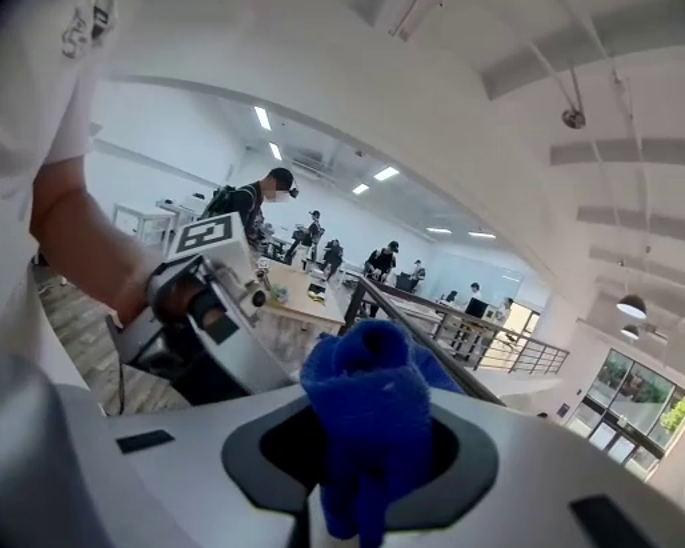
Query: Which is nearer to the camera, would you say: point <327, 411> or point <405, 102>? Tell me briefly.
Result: Going with point <327, 411>.
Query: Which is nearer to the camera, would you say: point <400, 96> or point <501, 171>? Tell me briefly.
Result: Going with point <400, 96>.
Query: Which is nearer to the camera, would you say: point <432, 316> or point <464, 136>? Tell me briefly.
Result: Going with point <464, 136>.
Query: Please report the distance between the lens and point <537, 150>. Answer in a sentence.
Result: I'd estimate 1.87 m.
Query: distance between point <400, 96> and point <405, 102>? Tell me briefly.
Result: Roughly 0.07 m in a straight line.
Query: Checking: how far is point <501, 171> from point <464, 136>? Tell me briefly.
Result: 0.72 m or so.
